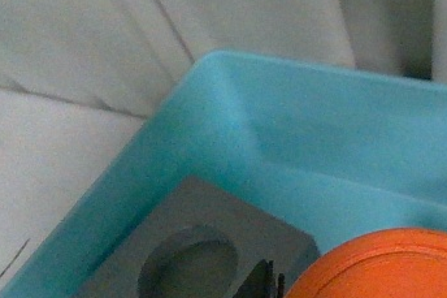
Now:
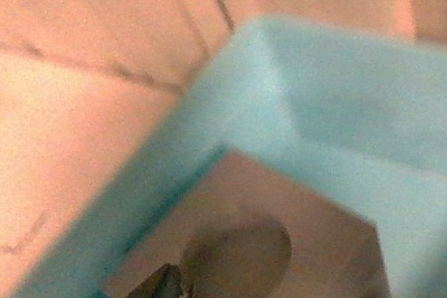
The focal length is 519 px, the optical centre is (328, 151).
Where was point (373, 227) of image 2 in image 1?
[311, 238]
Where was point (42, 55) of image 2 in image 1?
[27, 93]
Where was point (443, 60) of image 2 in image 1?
[376, 84]
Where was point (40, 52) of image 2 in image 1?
[26, 91]
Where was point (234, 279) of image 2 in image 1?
[187, 291]
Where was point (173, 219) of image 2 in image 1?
[134, 239]
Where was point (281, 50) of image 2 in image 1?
[237, 80]
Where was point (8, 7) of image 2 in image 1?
out of view
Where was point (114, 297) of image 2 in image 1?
out of view
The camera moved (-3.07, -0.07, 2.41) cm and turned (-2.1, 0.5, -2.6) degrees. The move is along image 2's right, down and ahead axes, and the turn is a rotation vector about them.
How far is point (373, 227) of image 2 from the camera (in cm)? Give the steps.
Match in image 1: (311, 238)
Lens distortion: small
Without the rotation = (311, 238) rotated by (2.1, -0.5, 2.6) degrees = (303, 218)
Shift in x = 303 - 373 = -70 px
Pixels from centre = 303 - 328 = -25 px
Depth = (focal length · move right - pixels from centre · move ahead) / shift = (519 · (-3.07) - (-25) · 2.41) / (-70) = (-1593.33 - (-60.25)) / (-70) = -1533.08 / (-70) = 21.9 cm
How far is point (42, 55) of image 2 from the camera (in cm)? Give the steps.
Match in image 1: (27, 93)
Lens distortion: small
Without the rotation = (27, 93) rotated by (2.1, -0.5, 2.6) degrees = (23, 59)
Shift in x = 23 - 42 = -19 px
Pixels from centre = 23 - 328 = -305 px
Depth = (focal length · move right - pixels from centre · move ahead) / shift = (519 · (-3.07) - (-305) · 2.41) / (-19) = (-1593.33 - (-735.05)) / (-19) = -858.28 / (-19) = 45.2 cm
